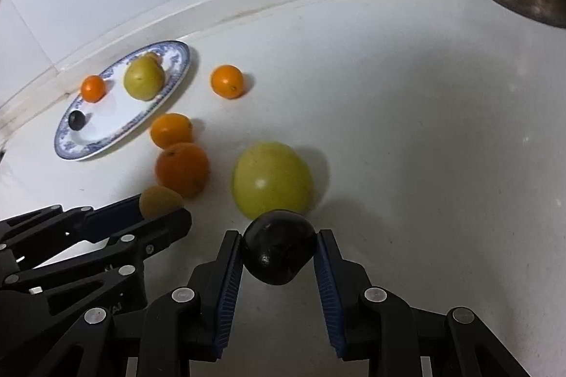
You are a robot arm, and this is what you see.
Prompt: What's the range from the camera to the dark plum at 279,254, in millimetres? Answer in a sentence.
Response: Looking through the camera, the dark plum at 279,254 is about 106 millimetres away.

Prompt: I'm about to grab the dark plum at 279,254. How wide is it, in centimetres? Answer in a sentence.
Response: A gripper closing on the dark plum at 279,254 needs an opening of about 2.6 centimetres.

